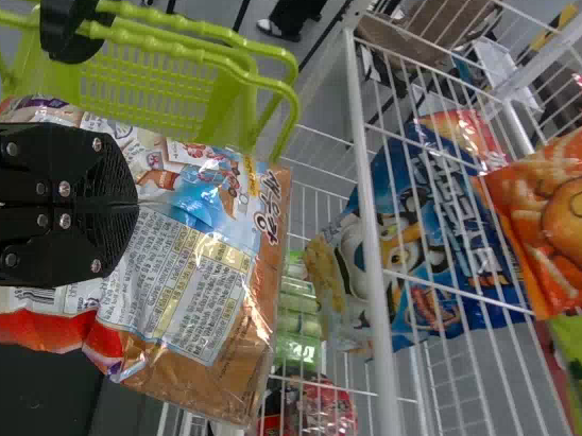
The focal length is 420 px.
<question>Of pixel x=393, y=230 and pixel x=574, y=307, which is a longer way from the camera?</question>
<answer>pixel x=393, y=230</answer>
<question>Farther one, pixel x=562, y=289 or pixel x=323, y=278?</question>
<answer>pixel x=323, y=278</answer>
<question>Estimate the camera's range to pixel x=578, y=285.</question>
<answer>approximately 343 mm</answer>
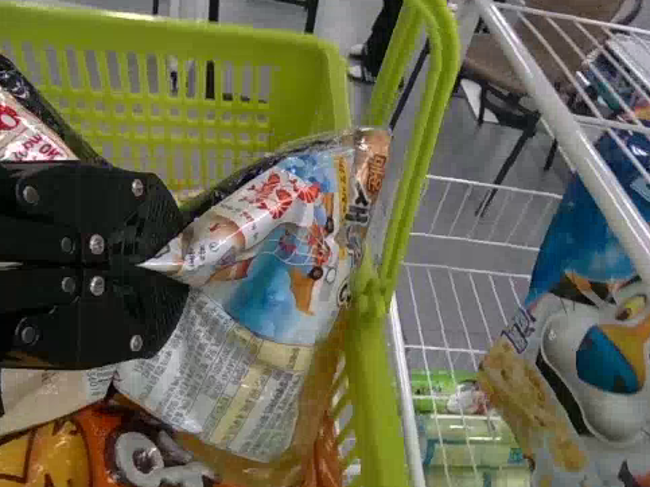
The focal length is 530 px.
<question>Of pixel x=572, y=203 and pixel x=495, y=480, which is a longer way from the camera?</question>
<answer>pixel x=495, y=480</answer>
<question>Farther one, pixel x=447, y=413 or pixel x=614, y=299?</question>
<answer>pixel x=447, y=413</answer>
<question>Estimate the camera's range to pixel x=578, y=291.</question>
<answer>approximately 391 mm</answer>
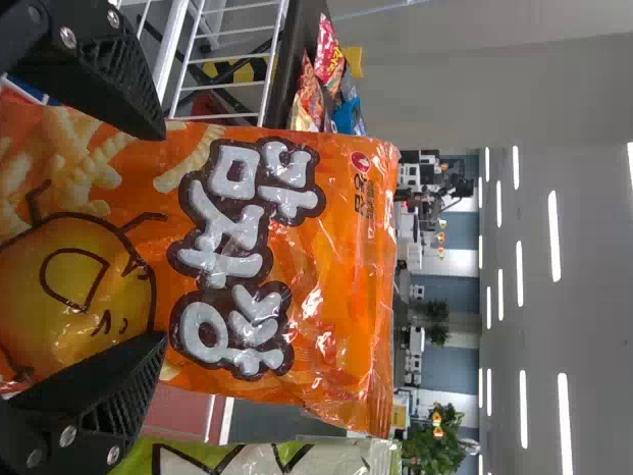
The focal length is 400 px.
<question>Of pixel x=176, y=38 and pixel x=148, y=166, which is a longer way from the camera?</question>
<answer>pixel x=176, y=38</answer>
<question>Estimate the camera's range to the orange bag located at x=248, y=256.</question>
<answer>approximately 187 mm</answer>
